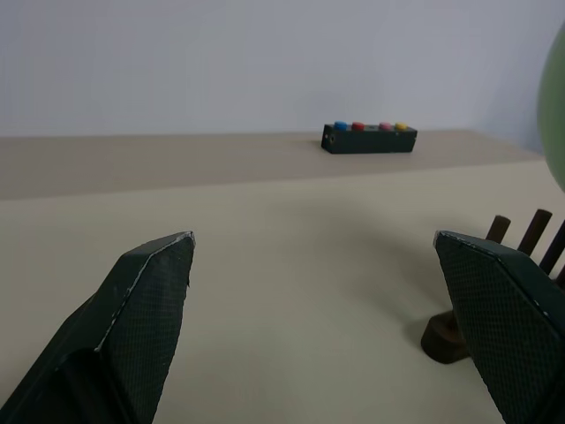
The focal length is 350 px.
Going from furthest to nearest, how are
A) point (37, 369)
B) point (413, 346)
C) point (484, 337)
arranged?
point (413, 346) → point (484, 337) → point (37, 369)

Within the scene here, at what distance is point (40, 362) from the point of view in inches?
2.18

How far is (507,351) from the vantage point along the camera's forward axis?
0.227 feet

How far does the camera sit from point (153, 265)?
0.074 metres

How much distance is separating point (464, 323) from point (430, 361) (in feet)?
0.449

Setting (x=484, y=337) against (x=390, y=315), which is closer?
(x=484, y=337)

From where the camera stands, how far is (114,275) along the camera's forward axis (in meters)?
0.069

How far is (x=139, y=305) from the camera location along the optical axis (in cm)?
6.7

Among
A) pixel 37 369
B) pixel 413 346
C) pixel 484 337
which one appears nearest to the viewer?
pixel 37 369

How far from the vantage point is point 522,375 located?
6.5 cm

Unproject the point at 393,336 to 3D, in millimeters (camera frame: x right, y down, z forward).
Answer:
(71, 78, 222)

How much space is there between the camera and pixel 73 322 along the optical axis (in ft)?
0.198

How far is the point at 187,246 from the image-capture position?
0.097 metres

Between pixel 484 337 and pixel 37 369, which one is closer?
pixel 37 369

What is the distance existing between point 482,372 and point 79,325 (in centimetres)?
8.4

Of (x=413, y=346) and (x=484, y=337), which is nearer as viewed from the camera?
(x=484, y=337)

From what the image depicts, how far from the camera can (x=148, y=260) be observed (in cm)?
7.3

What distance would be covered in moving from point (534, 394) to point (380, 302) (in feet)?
0.617

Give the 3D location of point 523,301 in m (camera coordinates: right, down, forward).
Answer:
(0.046, 0.016, 0.065)

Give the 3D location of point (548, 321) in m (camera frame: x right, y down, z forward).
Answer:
(0.046, 0.019, 0.060)

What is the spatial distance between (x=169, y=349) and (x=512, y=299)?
7.4 cm

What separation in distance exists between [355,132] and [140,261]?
0.532 metres
